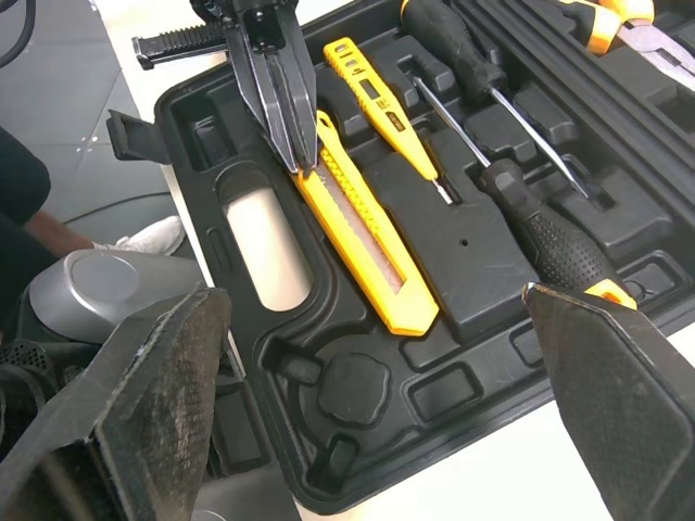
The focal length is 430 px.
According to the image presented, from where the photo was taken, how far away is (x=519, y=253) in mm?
178

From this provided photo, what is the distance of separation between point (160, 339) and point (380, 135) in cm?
18.1

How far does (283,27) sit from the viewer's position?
0.649 feet

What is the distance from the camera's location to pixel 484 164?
199mm

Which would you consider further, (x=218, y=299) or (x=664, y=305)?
(x=664, y=305)

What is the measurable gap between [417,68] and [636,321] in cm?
20.1

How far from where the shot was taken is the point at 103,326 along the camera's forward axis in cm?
36.1

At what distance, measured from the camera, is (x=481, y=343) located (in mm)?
169

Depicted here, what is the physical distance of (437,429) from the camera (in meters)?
0.150

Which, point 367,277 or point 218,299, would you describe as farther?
point 367,277

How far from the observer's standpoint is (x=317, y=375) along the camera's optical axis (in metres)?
0.176

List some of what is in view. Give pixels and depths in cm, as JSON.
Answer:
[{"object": "yellow tester pen", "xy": [380, 92], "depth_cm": 22.5}, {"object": "yellow utility knife", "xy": [369, 245], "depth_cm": 19.0}]

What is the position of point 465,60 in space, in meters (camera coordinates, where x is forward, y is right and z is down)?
(0.223, 0.061, -0.105)

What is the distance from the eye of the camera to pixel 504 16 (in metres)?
0.225

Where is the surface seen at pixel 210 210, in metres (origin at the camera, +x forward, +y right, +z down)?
(0.205, -0.066, -0.024)

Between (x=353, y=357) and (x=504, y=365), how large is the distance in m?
0.059

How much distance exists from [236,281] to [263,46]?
0.110 metres

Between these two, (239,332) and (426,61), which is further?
(426,61)
